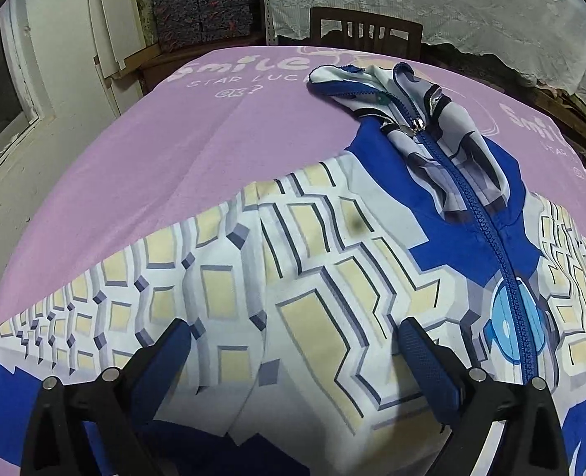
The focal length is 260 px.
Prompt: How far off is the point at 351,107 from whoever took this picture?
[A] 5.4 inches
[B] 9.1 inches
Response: [B] 9.1 inches

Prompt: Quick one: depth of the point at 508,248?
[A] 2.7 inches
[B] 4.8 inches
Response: [B] 4.8 inches

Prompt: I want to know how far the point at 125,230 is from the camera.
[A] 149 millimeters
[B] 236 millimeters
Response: [A] 149 millimeters

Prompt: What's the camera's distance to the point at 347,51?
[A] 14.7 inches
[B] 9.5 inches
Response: [A] 14.7 inches

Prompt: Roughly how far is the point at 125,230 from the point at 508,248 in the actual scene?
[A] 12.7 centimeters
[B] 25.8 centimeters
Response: [B] 25.8 centimeters

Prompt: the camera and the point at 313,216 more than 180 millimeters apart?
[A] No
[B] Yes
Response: [A] No

